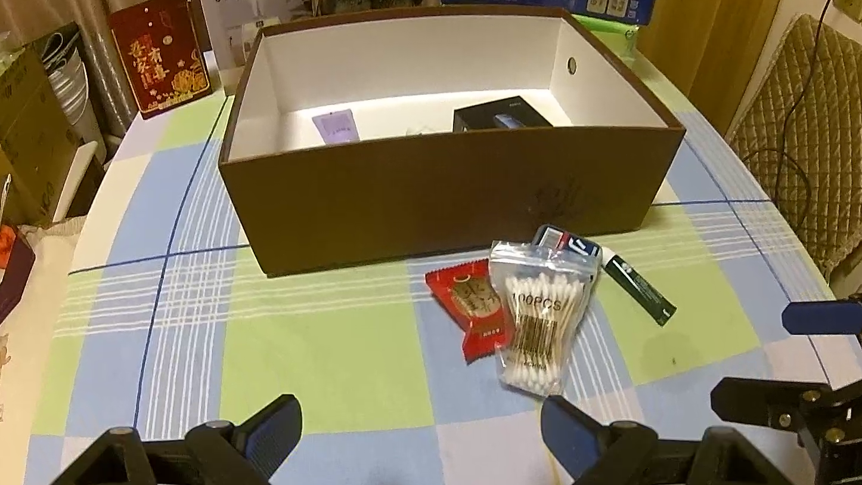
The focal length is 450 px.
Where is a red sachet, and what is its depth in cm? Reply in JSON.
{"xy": [462, 289], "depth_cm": 31.0}
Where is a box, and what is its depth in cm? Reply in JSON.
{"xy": [419, 187], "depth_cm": 29.4}
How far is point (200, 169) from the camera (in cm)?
42.4
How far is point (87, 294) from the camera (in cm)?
33.3
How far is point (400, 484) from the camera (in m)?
0.254
